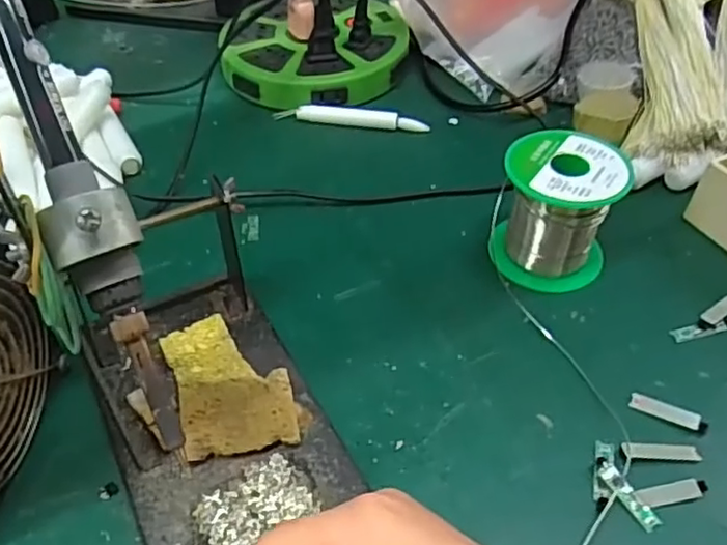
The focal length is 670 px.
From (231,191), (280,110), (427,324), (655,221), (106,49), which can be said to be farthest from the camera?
(106,49)

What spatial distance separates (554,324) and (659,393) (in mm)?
64

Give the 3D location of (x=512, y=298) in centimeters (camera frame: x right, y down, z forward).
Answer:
(8.7, 1.6, 39.9)

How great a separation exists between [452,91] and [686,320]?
256 millimetres

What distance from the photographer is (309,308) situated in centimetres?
39.4

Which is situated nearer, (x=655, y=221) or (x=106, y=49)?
(x=655, y=221)

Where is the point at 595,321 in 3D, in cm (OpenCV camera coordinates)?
(13.2, 2.8, 39.1)

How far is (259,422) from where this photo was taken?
0.318 metres

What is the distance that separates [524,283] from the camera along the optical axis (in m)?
0.410

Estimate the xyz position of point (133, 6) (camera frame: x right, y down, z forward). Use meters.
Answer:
(-0.218, -0.252, 0.619)

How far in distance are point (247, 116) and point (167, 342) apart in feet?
0.766

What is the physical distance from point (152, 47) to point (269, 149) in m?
0.188

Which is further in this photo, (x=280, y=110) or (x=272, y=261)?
(x=280, y=110)

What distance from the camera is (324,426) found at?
12.95 inches

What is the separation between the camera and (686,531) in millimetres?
307

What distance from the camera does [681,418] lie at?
34.5 cm

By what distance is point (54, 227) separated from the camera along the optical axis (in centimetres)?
20.9

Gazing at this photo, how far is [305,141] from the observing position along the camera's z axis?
50.8 centimetres

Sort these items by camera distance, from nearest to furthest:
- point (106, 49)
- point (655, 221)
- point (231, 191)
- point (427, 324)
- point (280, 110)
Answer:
point (231, 191), point (427, 324), point (655, 221), point (280, 110), point (106, 49)

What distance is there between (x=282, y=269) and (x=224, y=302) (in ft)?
0.158

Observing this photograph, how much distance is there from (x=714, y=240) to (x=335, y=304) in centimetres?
24.0

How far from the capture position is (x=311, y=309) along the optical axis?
1.290ft

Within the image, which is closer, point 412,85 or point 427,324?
point 427,324
